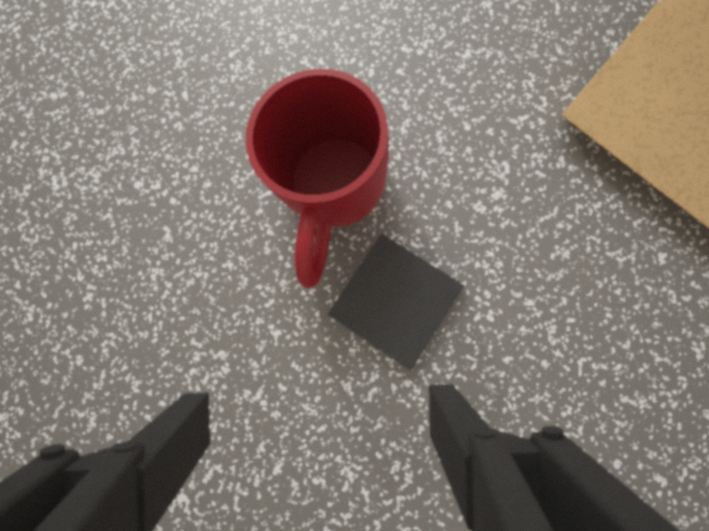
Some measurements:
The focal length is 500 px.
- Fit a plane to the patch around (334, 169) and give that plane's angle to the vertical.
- 90°
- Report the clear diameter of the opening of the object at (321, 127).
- 2.8 in
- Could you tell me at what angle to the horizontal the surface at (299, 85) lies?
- 88°
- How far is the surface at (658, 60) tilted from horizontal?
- 33°
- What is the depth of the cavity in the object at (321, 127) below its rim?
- 3.0 in
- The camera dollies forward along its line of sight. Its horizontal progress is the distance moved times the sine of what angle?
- 12°
